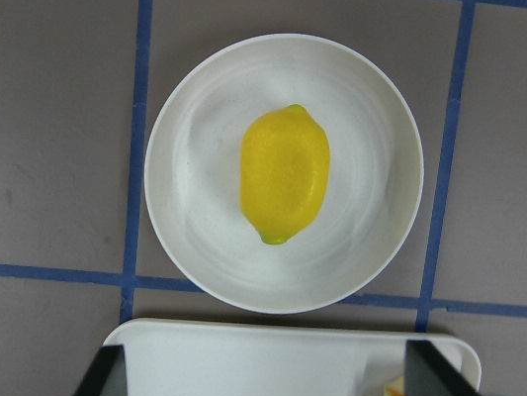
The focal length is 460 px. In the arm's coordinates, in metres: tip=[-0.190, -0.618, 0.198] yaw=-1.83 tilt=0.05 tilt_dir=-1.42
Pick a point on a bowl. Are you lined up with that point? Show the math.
Bowl: at (258, 75)
Going straight down, the gripper lands at: (234, 239)
Offset right in the picture ≈ 0.019 m
Offset up in the picture ≈ 0.122 m
Picture right, in the arm's axes = (cos(yaw), sin(yaw)) = (cos(-1.83), sin(-1.83)) = (-0.256, -0.967)
Picture up, in the arm's axes = (-sin(yaw), cos(yaw)) = (0.967, -0.256)
Move = offset right · picture right + offset up · picture up = 0.019 · (-0.256, -0.967) + 0.122 · (0.967, -0.256) = (0.113, -0.050) m
New position = tip + move = (-0.190, -0.618) + (0.113, -0.050) = (-0.077, -0.668) m
Distance to move = √(0.113² + (-0.050)²) = 0.124 m
Lined up (within 0.02 m)? 0.124 ≥ 0.02, so no
